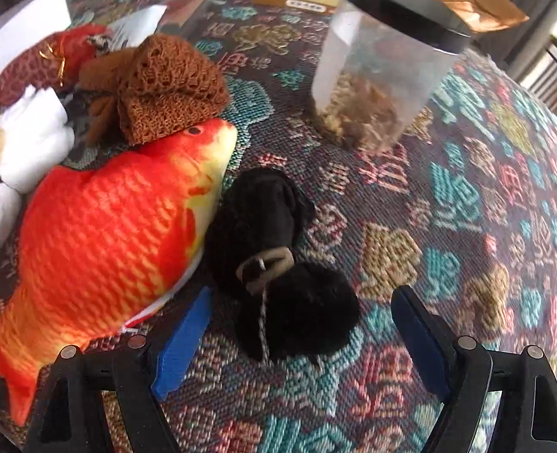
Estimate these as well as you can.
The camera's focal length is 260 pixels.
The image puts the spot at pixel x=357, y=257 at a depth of fifteen centimetres.
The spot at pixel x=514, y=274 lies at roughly fifteen centimetres from the camera.
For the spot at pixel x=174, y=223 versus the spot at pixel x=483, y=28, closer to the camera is the spot at pixel x=174, y=223.
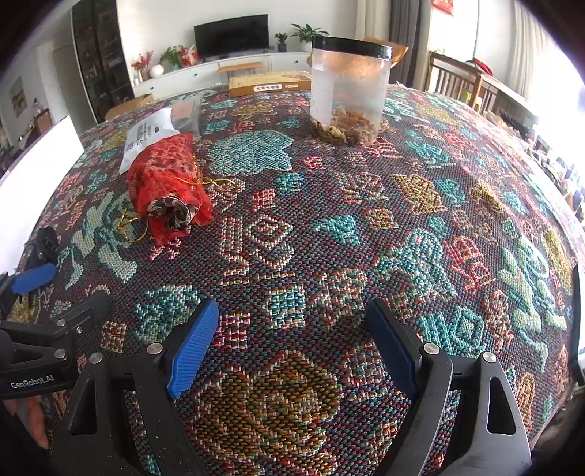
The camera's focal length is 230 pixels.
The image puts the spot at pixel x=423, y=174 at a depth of twenty centimetres.
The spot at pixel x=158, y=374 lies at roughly six centimetres from the camera.
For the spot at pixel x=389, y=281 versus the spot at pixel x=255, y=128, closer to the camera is the spot at pixel x=389, y=281.
